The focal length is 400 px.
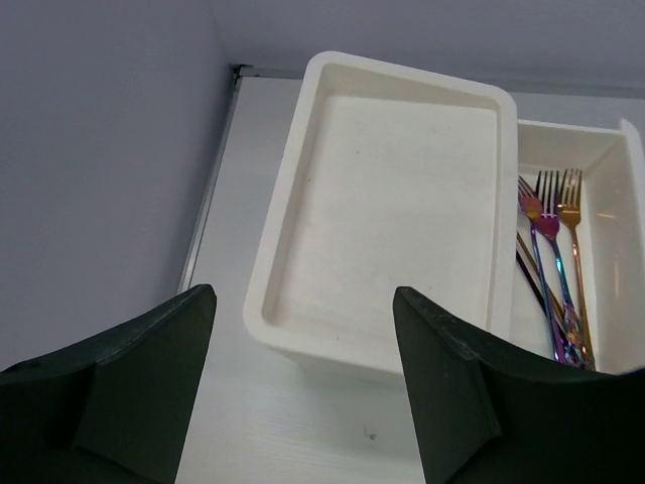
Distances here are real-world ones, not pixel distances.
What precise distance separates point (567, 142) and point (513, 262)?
0.566 feet

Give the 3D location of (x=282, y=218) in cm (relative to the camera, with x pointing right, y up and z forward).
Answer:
(-2.7, 2.3, 30.6)

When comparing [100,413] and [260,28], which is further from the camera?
[260,28]

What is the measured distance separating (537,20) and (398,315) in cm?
60.2

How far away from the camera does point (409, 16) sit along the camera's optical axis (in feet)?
1.885

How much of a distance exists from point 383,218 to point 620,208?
22.6 cm

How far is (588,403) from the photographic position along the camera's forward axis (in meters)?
0.046

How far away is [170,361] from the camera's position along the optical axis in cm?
10.5

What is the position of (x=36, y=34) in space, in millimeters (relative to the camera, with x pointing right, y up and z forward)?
(-236, 179, 328)

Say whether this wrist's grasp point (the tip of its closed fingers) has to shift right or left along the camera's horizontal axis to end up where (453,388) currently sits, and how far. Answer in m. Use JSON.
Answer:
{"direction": "right", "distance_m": 0.036}

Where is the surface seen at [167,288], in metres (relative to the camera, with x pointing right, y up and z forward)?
(-0.219, -0.059, 0.572)

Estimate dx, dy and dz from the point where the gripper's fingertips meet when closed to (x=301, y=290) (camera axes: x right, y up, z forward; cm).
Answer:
(-0.7, -1.7, 16.5)

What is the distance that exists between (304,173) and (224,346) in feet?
1.014

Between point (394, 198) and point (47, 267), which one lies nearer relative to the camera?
point (394, 198)

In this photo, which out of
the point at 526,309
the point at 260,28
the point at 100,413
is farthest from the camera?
the point at 260,28

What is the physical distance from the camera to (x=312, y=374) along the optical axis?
1.710 feet

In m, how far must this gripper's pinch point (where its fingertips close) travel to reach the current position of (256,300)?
0.140

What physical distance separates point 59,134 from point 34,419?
38.7 cm

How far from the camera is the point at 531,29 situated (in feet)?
1.852

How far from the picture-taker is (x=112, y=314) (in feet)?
1.519

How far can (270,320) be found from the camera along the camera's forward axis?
300mm

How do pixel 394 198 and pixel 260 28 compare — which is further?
pixel 260 28

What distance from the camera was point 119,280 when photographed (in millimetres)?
469

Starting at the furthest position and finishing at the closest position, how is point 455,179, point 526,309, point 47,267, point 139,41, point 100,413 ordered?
point 139,41
point 526,309
point 47,267
point 455,179
point 100,413

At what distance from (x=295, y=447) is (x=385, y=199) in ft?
1.132

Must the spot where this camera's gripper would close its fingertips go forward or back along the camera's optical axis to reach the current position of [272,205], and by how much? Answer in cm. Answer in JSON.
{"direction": "forward", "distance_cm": 15.5}

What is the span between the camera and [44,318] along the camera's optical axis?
36.7 cm
